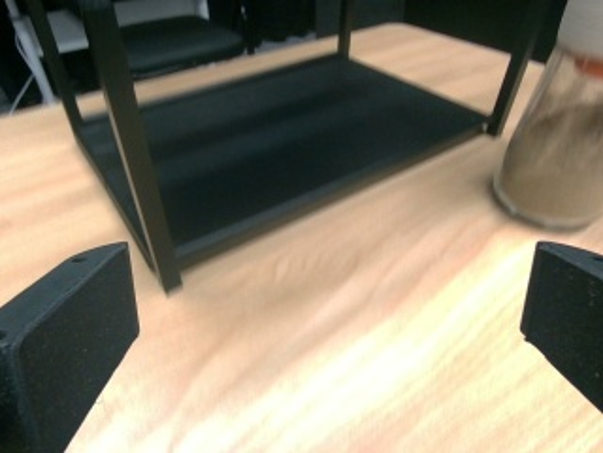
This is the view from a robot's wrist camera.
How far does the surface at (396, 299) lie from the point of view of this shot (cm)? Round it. The depth is 20 cm.
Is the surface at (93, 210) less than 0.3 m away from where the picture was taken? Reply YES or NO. YES
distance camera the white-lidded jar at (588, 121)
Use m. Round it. The depth is 0.20 m.
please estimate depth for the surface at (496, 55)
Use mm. Close to 471 mm.
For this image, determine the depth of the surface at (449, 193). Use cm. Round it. Looks like 26 cm.
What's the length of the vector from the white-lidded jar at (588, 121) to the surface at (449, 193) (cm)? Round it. roughly 8 cm
